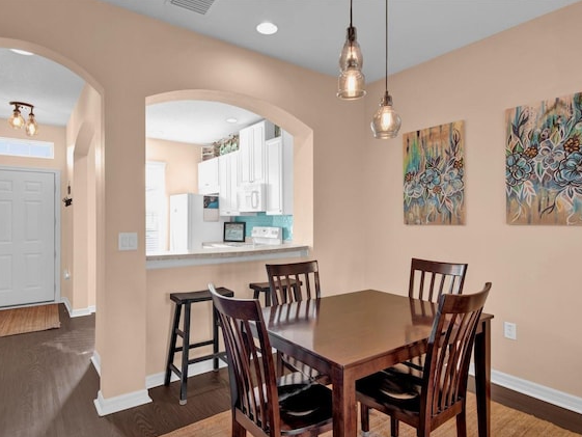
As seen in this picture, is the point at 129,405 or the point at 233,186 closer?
the point at 129,405

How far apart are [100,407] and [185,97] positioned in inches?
91.4

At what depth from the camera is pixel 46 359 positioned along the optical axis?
3308mm

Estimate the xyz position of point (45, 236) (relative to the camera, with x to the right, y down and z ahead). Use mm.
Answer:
(-3718, 266, 5431)

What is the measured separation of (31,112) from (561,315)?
19.0 feet

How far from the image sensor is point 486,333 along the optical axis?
1.90m

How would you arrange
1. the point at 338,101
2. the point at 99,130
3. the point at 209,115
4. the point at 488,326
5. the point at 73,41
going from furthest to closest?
the point at 209,115 → the point at 338,101 → the point at 99,130 → the point at 73,41 → the point at 488,326

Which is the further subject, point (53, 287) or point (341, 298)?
point (53, 287)

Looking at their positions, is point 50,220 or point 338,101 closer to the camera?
point 338,101

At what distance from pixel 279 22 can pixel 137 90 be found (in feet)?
3.76

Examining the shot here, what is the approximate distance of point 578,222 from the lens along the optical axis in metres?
2.45

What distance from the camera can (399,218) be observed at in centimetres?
361

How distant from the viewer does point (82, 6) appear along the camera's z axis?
2316 mm

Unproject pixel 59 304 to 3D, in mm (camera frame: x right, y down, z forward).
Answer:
(-3478, 1294, 5402)

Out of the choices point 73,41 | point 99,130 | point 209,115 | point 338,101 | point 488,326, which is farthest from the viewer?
point 209,115

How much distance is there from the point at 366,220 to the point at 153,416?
2670 mm

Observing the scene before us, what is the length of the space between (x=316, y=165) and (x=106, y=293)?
7.13 feet

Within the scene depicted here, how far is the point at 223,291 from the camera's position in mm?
2957

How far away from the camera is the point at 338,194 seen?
378 centimetres

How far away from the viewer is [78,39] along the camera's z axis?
230 cm

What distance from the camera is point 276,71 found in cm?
330

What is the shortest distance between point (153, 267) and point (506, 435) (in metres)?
2.55

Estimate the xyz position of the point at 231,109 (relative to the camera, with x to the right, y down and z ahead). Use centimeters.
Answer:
(-74, -137, 455)
